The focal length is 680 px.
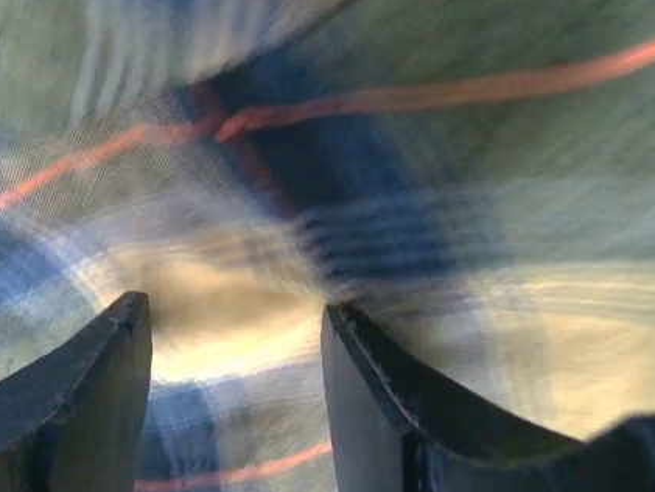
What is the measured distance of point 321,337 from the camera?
0.142m

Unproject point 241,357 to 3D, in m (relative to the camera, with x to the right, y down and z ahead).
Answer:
(-0.019, 0.024, 0.148)

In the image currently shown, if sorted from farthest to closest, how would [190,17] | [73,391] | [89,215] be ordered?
[89,215]
[190,17]
[73,391]

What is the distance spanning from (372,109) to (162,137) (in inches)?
1.46

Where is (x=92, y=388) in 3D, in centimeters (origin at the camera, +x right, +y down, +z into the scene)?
(-3.2, 1.9, 8.9)

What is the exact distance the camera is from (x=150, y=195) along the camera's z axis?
12.7 cm

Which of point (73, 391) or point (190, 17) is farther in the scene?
point (190, 17)

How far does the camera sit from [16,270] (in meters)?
0.143

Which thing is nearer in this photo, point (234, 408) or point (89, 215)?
point (89, 215)

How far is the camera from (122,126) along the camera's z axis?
117 mm

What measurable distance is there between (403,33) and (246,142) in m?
0.032

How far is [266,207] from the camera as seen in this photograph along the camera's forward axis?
0.125 m

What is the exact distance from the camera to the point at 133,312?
4.96 inches

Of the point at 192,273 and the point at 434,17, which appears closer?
the point at 434,17

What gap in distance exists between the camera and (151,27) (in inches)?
4.27

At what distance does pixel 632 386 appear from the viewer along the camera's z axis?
145 mm

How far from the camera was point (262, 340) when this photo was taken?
0.477ft

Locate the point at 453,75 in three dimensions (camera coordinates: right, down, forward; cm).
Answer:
(2.0, -2.8, 11.1)

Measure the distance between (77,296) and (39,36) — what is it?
0.060 metres

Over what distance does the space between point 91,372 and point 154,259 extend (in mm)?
47

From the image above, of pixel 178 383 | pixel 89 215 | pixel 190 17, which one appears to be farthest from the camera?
pixel 178 383

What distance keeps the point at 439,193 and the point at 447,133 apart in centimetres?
1.2
